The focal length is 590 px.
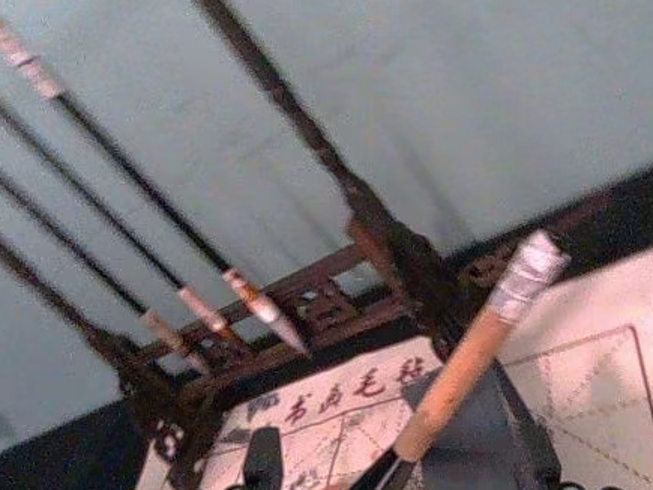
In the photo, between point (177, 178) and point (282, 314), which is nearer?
point (282, 314)

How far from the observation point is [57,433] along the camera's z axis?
802 mm

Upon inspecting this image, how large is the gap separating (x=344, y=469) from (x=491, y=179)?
0.24 m

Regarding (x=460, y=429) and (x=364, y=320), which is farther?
(x=364, y=320)

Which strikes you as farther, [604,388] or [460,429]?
[604,388]

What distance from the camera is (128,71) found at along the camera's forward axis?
0.47m

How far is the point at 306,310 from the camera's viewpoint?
0.40 metres

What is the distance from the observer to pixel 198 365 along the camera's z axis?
43.5 centimetres

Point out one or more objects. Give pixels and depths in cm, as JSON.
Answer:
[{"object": "brush", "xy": [458, 372], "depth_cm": 22.2}]

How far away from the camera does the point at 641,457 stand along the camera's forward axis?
25.3 centimetres

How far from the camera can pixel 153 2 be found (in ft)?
1.40

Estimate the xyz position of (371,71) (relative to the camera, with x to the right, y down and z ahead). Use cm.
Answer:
(3.2, -12.2, 41.8)

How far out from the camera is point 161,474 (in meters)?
0.53

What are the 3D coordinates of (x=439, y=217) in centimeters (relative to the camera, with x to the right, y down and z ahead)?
(9.2, -2.3, 47.9)

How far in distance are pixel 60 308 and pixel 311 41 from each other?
26.6 centimetres

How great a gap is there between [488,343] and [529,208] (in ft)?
0.88

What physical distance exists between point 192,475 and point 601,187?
0.39 m

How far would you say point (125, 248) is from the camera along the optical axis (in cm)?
58.5
